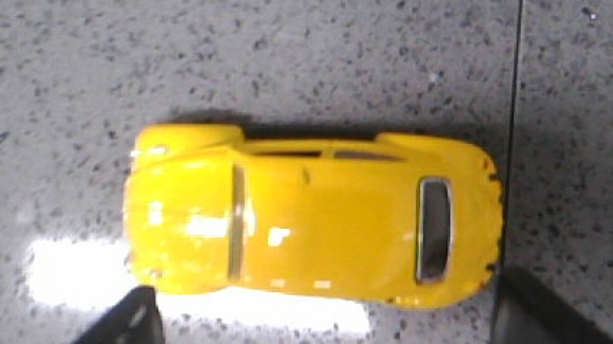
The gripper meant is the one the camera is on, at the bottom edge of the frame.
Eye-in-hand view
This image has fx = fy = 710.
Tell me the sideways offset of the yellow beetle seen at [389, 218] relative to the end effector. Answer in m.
Right by 0.013m.
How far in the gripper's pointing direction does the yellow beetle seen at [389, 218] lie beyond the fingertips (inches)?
2.3in.
